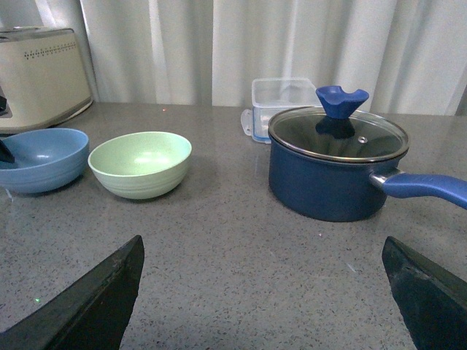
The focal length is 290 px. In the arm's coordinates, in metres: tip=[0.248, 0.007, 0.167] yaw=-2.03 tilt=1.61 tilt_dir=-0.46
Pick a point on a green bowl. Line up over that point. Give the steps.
Green bowl: pixel (140, 165)
Going straight down, the gripper lands: below the image
Offset right in the image ~ -0.151 m
Offset up in the image ~ 0.312 m
Image right, in the arm's axes = (cos(yaw), sin(yaw)) = (cos(-2.03), sin(-2.03)) = (-0.443, -0.896)
Image up, in the arm's axes = (-sin(yaw), cos(yaw)) = (0.896, -0.443)
Move = offset right * image right + offset up * image up = -0.151 * (-0.443, -0.896) + 0.312 * (0.896, -0.443) = (0.346, -0.003) m
Target = tip + move = (0.248, 0.007) + (0.346, -0.003) = (0.594, 0.004) m
Length of the move = sqrt(0.346**2 + (-0.003)**2) = 0.346 m
Already lined up (within 0.02 m)? 0.346 >= 0.02, so no
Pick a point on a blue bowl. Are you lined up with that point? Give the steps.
Blue bowl: pixel (31, 171)
Going straight down, the gripper lands: below the image
Offset right in the image ~ -0.255 m
Offset up in the image ~ 0.232 m
Image right, in the arm's axes = (cos(yaw), sin(yaw)) = (cos(-2.03), sin(-2.03)) = (-0.443, -0.896)
Image up, in the arm's axes = (-sin(yaw), cos(yaw)) = (0.896, -0.443)
Move = offset right * image right + offset up * image up = -0.255 * (-0.443, -0.896) + 0.232 * (0.896, -0.443) = (0.321, 0.126) m
Target = tip + move = (0.248, 0.007) + (0.321, 0.126) = (0.569, 0.133) m
Length of the move = sqrt(0.321**2 + 0.126**2) = 0.345 m
Lined up (within 0.02 m)? 0.345 >= 0.02, so no
